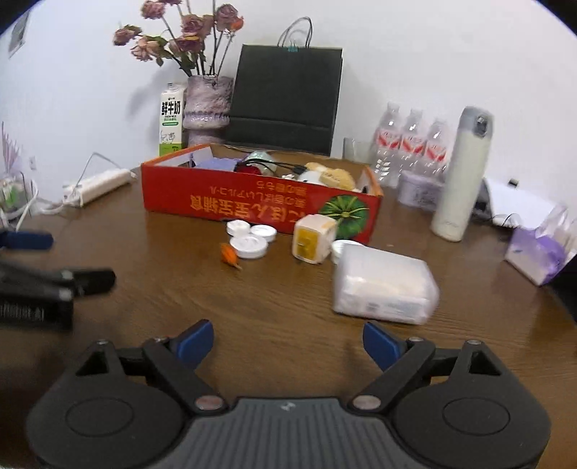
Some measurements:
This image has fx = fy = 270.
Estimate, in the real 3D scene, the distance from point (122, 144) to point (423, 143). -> roughly 97.6 centimetres
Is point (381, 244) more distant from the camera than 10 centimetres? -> yes
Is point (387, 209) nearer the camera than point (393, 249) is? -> no
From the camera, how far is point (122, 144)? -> Looks like 77.4 centimetres.
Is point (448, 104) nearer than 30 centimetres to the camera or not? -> no
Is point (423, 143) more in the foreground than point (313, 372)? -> no
